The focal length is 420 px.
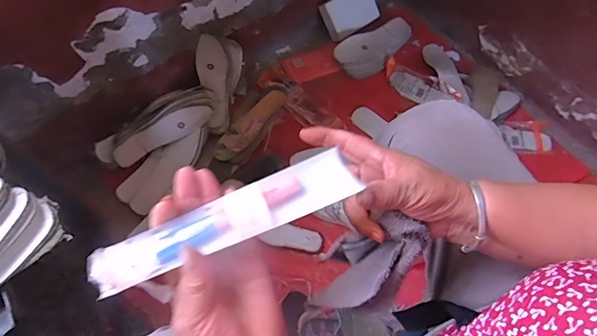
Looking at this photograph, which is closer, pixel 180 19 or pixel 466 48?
pixel 180 19

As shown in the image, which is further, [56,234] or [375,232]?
[56,234]

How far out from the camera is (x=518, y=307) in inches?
12.01

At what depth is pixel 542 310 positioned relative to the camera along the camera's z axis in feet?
0.937

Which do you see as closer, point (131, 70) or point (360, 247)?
point (360, 247)

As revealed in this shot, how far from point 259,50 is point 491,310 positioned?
876mm

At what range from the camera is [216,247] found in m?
0.289

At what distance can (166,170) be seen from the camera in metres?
0.922

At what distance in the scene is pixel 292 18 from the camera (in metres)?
1.071

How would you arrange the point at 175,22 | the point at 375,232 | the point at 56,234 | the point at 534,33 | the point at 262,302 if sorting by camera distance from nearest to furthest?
1. the point at 262,302
2. the point at 375,232
3. the point at 56,234
4. the point at 175,22
5. the point at 534,33

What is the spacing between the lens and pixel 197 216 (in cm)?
30.7

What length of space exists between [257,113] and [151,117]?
0.790 feet

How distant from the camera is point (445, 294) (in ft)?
1.648

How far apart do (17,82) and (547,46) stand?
105.4 cm

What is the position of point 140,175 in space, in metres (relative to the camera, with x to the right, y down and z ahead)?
(-0.346, 0.017, 0.918)

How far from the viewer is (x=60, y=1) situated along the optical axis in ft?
2.069

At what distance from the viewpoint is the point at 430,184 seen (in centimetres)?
33.8

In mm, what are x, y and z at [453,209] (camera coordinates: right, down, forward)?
(128, 34, 348)

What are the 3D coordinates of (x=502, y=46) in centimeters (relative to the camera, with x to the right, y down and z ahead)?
(50.3, -29.9, 102.5)

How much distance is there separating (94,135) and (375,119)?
639 millimetres

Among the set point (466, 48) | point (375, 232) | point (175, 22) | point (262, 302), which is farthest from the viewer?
point (466, 48)

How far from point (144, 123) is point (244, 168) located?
23.4 cm

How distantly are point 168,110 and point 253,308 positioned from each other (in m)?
0.680
